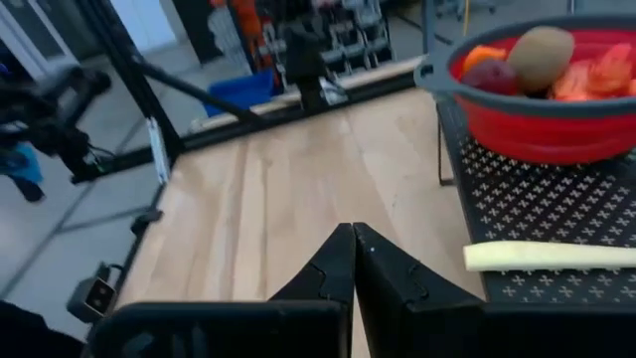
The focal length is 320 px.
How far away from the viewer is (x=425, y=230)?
0.439m

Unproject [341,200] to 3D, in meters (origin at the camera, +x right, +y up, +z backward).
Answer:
(0.036, -0.032, -0.529)

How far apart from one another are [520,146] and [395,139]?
14.11 inches

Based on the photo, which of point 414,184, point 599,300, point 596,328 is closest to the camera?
point 596,328

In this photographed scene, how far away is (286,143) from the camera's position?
719 mm

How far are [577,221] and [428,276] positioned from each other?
0.240 m

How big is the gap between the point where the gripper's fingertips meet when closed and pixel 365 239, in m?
0.019

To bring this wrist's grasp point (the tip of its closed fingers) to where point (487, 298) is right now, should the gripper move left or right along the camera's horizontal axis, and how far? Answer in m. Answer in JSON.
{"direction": "right", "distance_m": 0.103}

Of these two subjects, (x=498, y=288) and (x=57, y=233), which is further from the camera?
(x=57, y=233)

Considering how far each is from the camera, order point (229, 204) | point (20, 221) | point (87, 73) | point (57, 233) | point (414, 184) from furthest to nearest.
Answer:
point (20, 221) > point (57, 233) > point (87, 73) > point (229, 204) > point (414, 184)

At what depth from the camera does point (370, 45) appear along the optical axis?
2299mm

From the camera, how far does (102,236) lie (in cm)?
203.5

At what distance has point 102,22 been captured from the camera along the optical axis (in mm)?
614

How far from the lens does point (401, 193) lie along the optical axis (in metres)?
0.507

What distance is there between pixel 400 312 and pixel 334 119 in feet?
2.344

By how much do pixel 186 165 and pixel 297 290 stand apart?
76.2cm

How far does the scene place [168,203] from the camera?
2.121 feet

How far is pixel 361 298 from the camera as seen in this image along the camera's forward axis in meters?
0.091

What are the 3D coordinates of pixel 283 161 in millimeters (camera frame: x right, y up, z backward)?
(-74, 40, -666)

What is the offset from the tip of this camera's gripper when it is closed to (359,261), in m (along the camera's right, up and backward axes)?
(0.000, -0.003, 0.024)

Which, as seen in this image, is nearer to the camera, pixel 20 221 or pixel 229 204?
pixel 229 204

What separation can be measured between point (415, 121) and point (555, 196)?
16.75 inches

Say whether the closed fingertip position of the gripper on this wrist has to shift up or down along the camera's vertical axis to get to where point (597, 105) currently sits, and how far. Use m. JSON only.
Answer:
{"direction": "up", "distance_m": 0.068}

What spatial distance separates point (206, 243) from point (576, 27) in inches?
21.98

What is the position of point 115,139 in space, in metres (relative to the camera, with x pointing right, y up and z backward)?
(-2.035, 0.413, -3.173)

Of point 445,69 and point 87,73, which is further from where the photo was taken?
point 87,73

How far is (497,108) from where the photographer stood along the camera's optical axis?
0.248 meters
